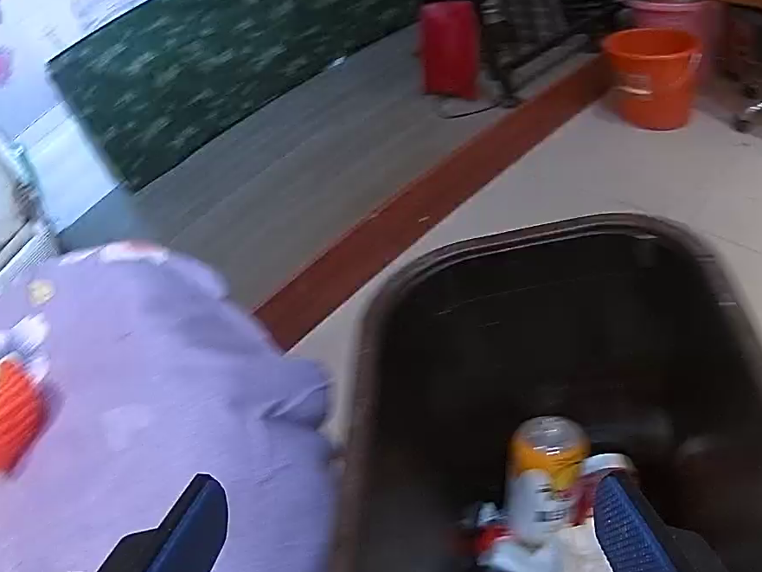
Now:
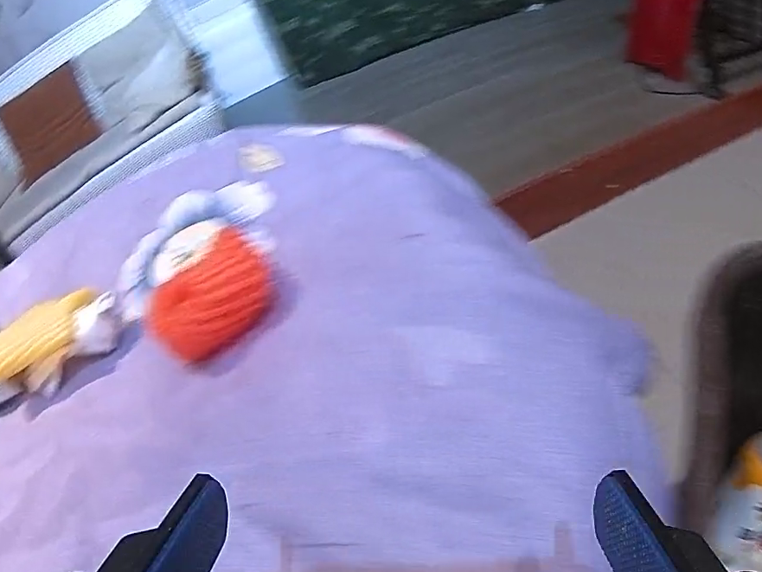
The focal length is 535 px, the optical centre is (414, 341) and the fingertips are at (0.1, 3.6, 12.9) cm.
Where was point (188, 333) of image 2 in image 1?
out of view
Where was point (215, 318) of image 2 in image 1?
[1, 434]
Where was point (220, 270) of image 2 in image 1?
out of view
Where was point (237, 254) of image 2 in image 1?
[11, 380]
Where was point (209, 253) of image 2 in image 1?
out of view
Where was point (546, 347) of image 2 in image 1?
[193, 403]
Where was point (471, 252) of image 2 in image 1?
[157, 340]
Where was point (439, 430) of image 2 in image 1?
[119, 483]
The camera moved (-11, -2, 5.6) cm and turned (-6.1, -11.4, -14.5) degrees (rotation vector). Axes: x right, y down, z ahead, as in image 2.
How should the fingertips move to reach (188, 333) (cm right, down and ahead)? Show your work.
Match in image 1: out of view, so can't triangulate
Estimated depth ~ 25.8 cm
Right of the camera ~ -11.6 cm
Down from the camera ~ -0.4 cm
Offset = (right, down, depth) - fingertips = (-11.6, -0.4, 25.8) - (0.1, 3.6, 12.9) = (-11.7, -4.0, 12.9) cm
Would the fingertips close on that exact spot? no
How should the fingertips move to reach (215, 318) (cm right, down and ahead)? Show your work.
Match in image 1: (1, 434)
Lens distortion: too large to triangulate
Estimated depth ~ 25.9 cm
Right of the camera ~ -10.1 cm
Down from the camera ~ -1.2 cm
Offset = (right, down, depth) - fingertips = (-10.1, -1.2, 25.9) - (0.1, 3.6, 12.9) = (-10.2, -4.8, 13.0) cm
Would the fingertips close on that exact spot? no
